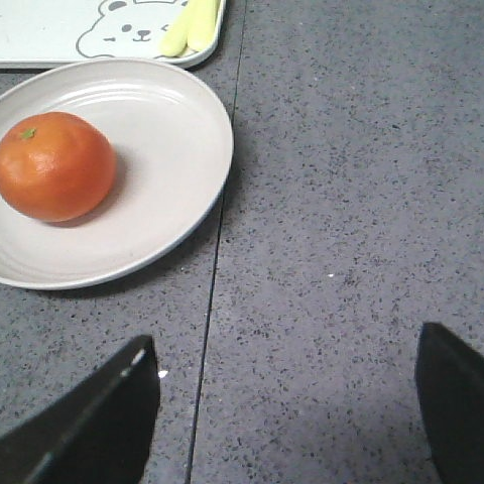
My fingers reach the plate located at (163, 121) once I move 9 centimetres to the left, 2 centimetres up and 29 centimetres forward.
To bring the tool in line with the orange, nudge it left.
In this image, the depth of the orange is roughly 30 centimetres.
